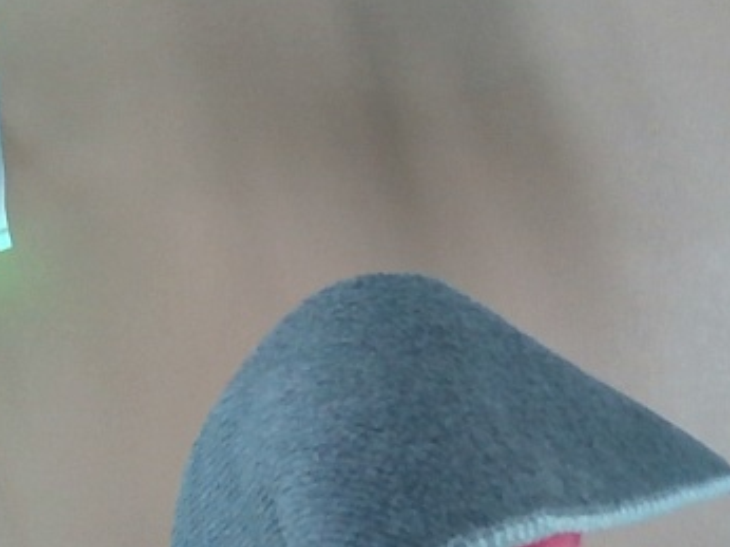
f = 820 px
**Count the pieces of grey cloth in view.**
One

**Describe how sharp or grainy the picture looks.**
Soft and somewhat grainy

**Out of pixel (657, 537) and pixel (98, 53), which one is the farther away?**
pixel (98, 53)

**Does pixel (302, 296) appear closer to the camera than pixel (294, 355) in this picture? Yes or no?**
no

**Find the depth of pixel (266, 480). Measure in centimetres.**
16 centimetres

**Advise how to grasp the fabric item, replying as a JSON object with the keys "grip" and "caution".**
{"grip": "pinch a fold or the stitched edge", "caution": "it is soft and may droop or unfold when lifted"}

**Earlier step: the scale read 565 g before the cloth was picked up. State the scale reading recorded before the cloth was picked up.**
The scale read 565 g before the cloth was picked up.

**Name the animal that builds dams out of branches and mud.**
The beaver

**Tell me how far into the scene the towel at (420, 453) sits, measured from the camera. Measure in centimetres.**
15 centimetres

